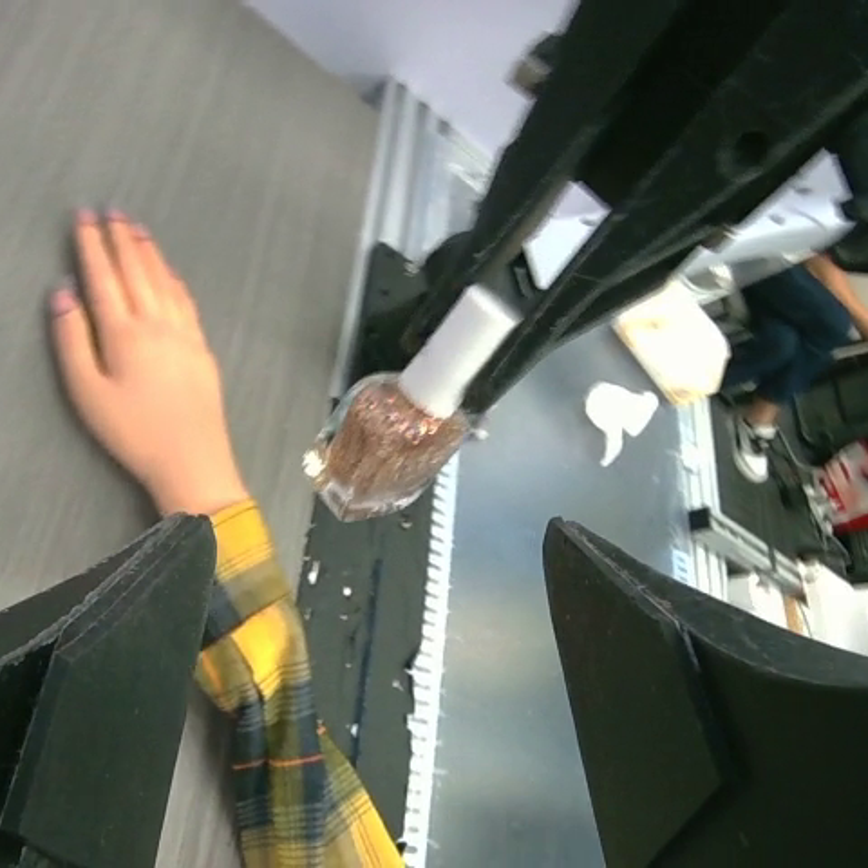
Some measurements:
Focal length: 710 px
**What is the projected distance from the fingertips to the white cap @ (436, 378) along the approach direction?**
36 mm

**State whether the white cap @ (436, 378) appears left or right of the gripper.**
right

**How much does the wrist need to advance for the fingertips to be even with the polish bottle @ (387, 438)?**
27 mm

